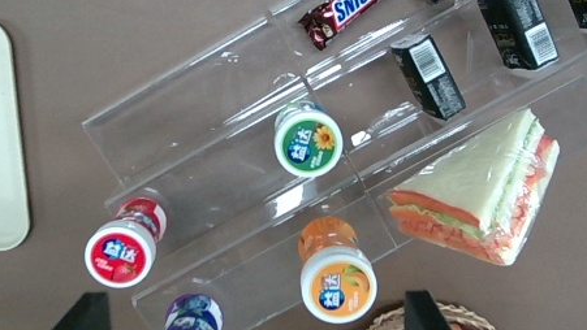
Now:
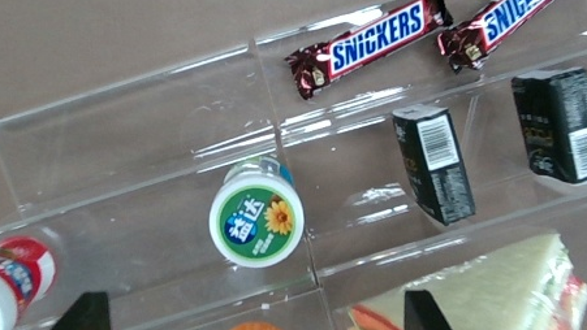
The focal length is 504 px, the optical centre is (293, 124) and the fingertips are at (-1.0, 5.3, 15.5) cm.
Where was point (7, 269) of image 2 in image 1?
[138, 218]
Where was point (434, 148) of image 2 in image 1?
[425, 66]
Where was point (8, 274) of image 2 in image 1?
[141, 221]
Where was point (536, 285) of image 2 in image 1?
[514, 145]
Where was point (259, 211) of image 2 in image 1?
[309, 137]
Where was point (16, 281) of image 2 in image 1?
[147, 225]
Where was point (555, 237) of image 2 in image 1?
[527, 111]
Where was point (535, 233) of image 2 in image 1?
[512, 111]
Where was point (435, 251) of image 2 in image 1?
[442, 140]
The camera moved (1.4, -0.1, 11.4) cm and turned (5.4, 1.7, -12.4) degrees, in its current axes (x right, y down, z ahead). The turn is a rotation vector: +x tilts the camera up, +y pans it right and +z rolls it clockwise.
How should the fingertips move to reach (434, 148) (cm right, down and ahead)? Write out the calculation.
Match in image 1: (425, 66)
Lens distortion: small
Without the rotation = (425, 66) rotated by (-5.4, -1.7, 12.4) degrees = (413, 141)
Disparity in x = 413 − 434 = -21 px
Pixels from centre = 413 − 293 = 120 px
Depth = (focal length × move right − pixels from centre × move ahead) / disparity = (504 × 1.4 − 120 × 11.4) / (-21) = (705.6 − 1368) / (-21) = -662.4 / (-21) = 31.5 cm
Right of the camera = (x − centre x) × depth / focal length = (434 − 293) × 31.5 / 504 = 8.8 cm
Down from the camera = (y − centre y) × depth / focal length = (148 − 124) × 31.5 / 504 = 1.5 cm
Offset = (right, down, depth) − fingertips = (8.8, 1.5, 31.5) − (-1.0, 5.3, 15.5) = (9.8, -3.8, 16.0) cm
Would the fingertips close on that exact spot? no
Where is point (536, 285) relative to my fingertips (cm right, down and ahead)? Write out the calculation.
Match in image 1: (514, 145)
Lens distortion: small
Without the rotation = (514, 145) rotated by (-5.4, -1.7, 12.4) degrees = (484, 238)
Disparity in x = 484 − 536 = -52 px
Pixels from centre = 484 − 293 = 191 px
Depth = (focal length × move right − pixels from centre × move ahead) / disparity = (504 × 1.4 − 191 × 11.4) / (-52) = (705.6 − 2177.4) / (-52) = -1471.8 / (-52) = 28.3 cm
Right of the camera ≈ 13.8 cm
Down from the camera ≈ 9.2 cm
Offset = (right, down, depth) − fingertips = (13.8, 9.2, 28.3) − (-1.0, 5.3, 15.5) = (14.8, 3.9, 12.8) cm
Would the fingertips close on that exact spot? no
